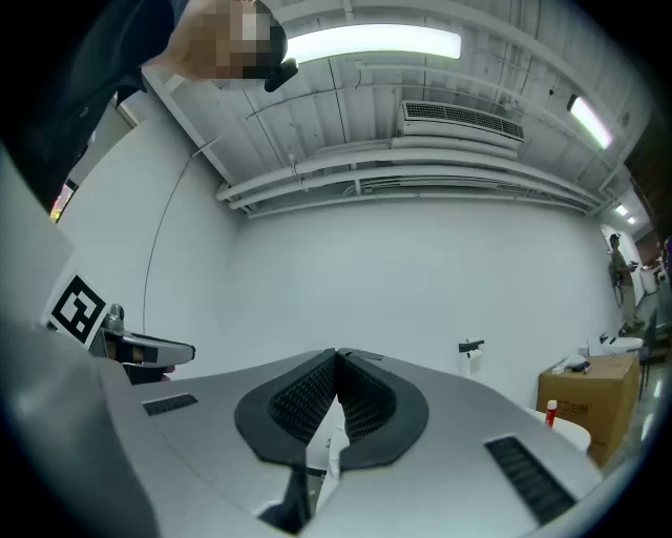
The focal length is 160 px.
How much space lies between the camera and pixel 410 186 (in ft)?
4.88

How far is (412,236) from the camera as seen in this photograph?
1.32 metres

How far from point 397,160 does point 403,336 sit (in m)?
1.47

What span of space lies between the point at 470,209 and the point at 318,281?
1.74 meters

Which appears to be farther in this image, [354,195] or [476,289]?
[354,195]

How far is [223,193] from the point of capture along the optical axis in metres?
1.30

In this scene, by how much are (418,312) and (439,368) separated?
0.44m

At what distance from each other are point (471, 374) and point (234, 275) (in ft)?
7.36

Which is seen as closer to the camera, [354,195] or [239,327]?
[239,327]

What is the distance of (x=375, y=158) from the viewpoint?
110.7cm

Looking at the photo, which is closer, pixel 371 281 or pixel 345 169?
pixel 371 281

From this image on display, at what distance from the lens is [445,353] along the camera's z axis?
0.93 m

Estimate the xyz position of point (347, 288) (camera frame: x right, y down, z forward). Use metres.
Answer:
(0.065, 0.135, 1.250)

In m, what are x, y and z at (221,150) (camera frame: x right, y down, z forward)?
(-1.227, -1.259, 1.172)

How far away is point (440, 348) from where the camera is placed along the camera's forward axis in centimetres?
95.5

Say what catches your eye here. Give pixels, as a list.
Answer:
- air vent (462, 119)
- strip light (368, 45)

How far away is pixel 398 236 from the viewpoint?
1.35 metres

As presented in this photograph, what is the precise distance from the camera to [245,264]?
153.4 centimetres
